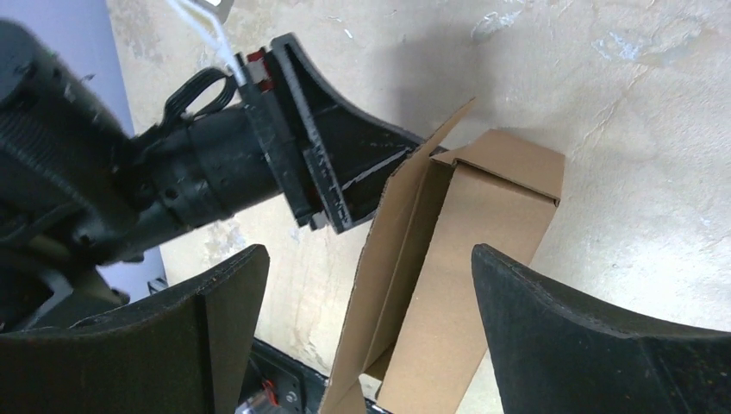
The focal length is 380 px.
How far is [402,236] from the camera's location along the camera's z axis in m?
0.213

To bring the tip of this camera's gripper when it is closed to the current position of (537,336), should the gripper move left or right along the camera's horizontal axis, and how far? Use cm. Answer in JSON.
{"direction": "right", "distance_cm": 4.2}

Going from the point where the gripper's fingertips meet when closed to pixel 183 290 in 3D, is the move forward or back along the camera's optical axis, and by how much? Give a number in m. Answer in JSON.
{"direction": "back", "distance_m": 0.054}

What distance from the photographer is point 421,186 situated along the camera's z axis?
207 millimetres

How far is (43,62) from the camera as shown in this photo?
12.7 cm

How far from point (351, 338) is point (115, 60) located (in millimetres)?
599

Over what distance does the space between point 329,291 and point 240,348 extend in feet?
0.963

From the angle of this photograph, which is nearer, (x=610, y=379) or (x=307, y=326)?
(x=610, y=379)

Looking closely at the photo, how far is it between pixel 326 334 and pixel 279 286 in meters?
0.083

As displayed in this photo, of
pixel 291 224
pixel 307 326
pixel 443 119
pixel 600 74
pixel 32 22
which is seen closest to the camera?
pixel 600 74

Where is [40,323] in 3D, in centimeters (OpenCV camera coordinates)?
(-14.7, 4.9, 16.3)

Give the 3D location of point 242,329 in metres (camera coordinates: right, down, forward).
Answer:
(-0.042, 0.037, 0.119)

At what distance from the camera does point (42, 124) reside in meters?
0.130

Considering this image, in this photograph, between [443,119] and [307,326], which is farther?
[307,326]

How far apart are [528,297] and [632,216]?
17.7cm

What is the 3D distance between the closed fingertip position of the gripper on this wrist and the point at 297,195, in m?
0.062

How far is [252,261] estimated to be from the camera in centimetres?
12.9

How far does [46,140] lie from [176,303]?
98 mm

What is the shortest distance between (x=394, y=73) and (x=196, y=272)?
456mm

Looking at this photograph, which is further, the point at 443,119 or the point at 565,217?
the point at 443,119

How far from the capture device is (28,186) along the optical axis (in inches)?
5.58

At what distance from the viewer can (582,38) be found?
0.215 m

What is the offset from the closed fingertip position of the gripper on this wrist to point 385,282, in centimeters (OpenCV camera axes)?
(0.9, 2.6, 7.2)

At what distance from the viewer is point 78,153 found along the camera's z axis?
0.477ft

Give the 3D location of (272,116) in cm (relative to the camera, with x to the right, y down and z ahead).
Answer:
(-4.8, -4.6, 18.0)

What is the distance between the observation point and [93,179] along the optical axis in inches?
6.08

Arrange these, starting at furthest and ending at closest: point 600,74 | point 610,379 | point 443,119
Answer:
point 443,119, point 600,74, point 610,379
